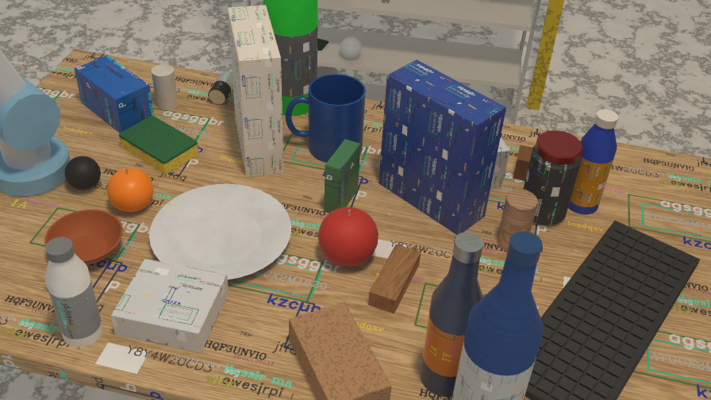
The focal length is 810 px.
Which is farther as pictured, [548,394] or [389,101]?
[389,101]

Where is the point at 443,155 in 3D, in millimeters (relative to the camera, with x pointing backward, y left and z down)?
(-1129, -123, -63)

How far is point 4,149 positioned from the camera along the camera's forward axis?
1190 mm

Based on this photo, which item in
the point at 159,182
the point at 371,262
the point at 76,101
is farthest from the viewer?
the point at 76,101

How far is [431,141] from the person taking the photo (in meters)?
1.135

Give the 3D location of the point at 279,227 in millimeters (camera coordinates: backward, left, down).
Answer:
(-1167, 109, 39)

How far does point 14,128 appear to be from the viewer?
3.726ft

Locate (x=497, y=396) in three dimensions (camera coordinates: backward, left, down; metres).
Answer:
(-0.841, -0.147, 0.204)

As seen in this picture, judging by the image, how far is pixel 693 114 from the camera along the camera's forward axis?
2.727 meters

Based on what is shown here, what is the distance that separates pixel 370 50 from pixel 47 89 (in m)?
1.296

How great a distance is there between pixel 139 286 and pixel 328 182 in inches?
12.04

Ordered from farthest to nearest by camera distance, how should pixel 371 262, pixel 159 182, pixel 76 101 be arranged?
pixel 76 101 > pixel 159 182 > pixel 371 262

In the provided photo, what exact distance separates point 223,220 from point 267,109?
0.175 metres

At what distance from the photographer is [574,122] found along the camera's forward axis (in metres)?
2.664

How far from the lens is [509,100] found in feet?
8.912

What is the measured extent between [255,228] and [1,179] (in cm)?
38.4

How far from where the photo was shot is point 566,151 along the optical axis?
1133mm

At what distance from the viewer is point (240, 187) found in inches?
48.21

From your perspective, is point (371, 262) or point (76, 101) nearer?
point (371, 262)

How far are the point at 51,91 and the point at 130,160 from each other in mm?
257

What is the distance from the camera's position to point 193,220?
1.185m

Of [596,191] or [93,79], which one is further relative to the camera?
[93,79]

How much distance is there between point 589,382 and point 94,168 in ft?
2.492
